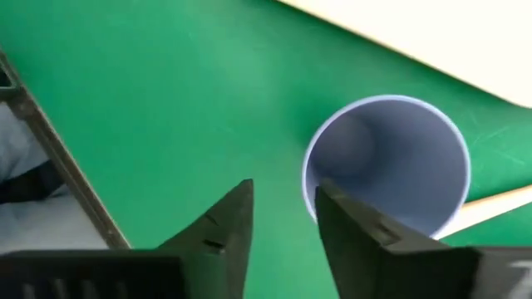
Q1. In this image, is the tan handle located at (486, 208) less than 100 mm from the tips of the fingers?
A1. no

